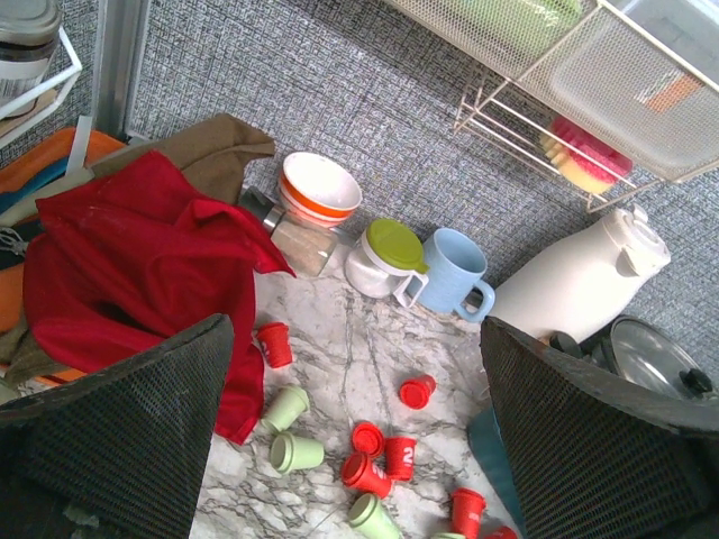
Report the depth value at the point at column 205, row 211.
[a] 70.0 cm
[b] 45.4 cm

[b]

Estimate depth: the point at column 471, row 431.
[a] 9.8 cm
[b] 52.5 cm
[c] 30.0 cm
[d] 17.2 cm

[b]

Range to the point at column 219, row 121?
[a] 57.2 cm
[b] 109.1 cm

[a]

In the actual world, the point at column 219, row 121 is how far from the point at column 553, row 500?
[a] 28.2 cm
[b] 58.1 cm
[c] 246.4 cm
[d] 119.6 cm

[b]

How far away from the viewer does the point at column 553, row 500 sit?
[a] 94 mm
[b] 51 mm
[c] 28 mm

[a]

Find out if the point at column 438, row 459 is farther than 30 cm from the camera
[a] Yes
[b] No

[a]

